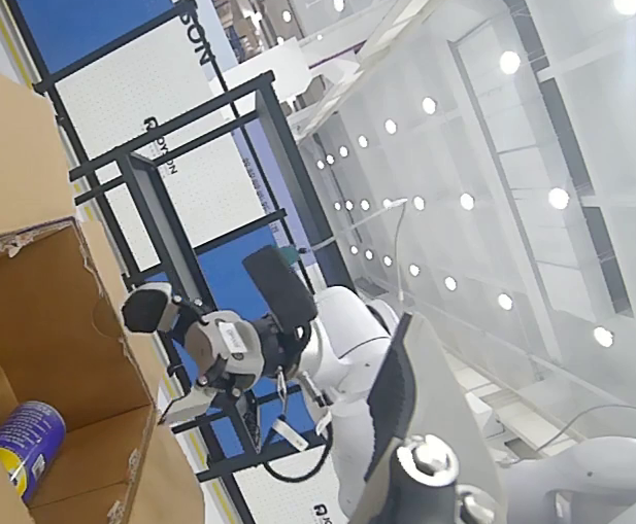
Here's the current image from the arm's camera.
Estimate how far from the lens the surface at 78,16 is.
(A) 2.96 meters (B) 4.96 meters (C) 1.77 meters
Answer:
(A) 2.96 meters
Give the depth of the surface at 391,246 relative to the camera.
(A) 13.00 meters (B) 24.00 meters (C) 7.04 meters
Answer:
(C) 7.04 meters
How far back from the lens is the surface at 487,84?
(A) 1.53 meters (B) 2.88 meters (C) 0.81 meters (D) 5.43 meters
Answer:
(D) 5.43 meters
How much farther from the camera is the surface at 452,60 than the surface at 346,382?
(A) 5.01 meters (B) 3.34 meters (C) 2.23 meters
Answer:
(A) 5.01 meters
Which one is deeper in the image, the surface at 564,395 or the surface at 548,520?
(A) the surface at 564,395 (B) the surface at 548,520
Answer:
(A) the surface at 564,395
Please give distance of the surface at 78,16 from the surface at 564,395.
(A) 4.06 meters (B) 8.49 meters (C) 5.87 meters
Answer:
(C) 5.87 meters
